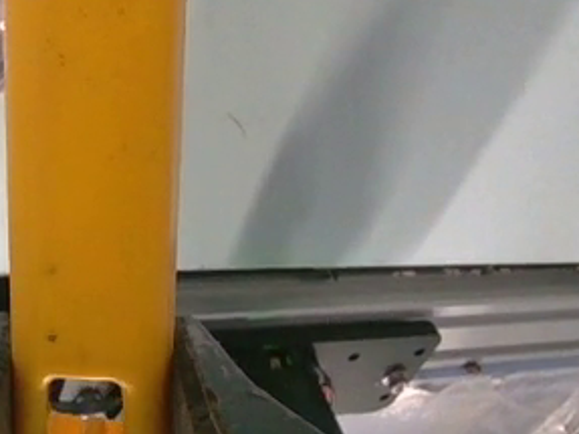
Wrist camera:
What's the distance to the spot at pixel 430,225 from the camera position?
The camera is 42 cm from the spot at pixel 430,225.

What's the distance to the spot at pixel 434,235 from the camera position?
The camera is 42 cm from the spot at pixel 434,235.

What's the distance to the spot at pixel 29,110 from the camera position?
The camera is 10 cm from the spot at pixel 29,110.

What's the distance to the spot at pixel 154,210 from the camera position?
The camera is 11 cm from the spot at pixel 154,210.

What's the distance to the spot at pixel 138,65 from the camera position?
The camera is 10 cm from the spot at pixel 138,65.

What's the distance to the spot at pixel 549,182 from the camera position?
The camera is 43 cm from the spot at pixel 549,182.

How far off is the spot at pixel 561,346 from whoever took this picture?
Approximately 55 cm.

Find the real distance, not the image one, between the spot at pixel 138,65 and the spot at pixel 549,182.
About 35 cm, straight-line.

